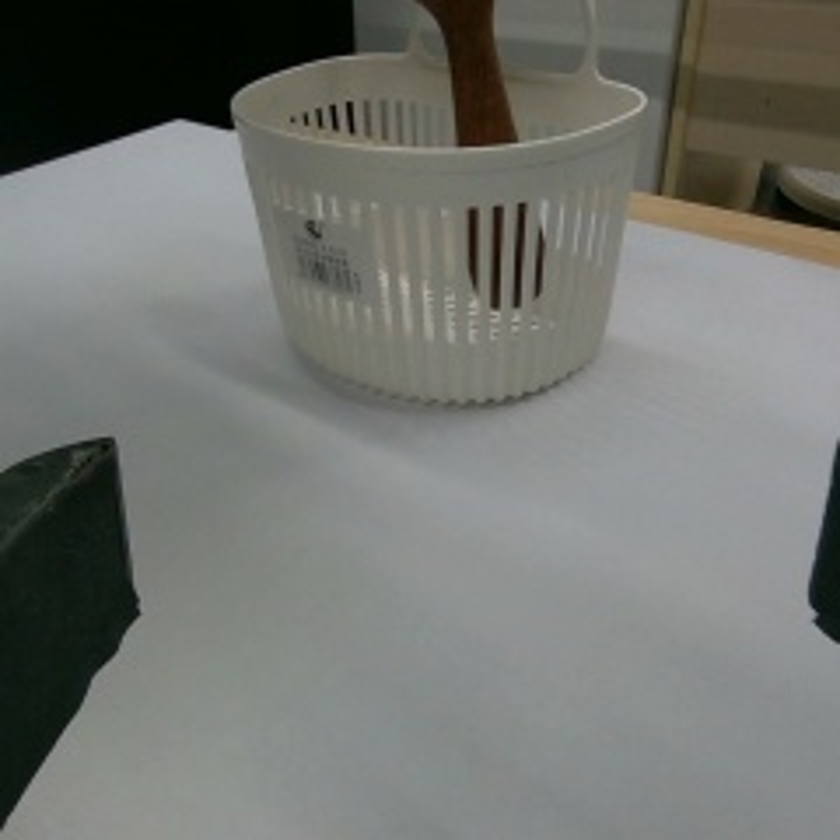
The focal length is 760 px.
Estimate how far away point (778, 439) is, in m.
0.27
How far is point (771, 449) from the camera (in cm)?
26.7
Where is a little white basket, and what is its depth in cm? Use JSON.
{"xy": [435, 299], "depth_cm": 26.7}
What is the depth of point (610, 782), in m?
0.17
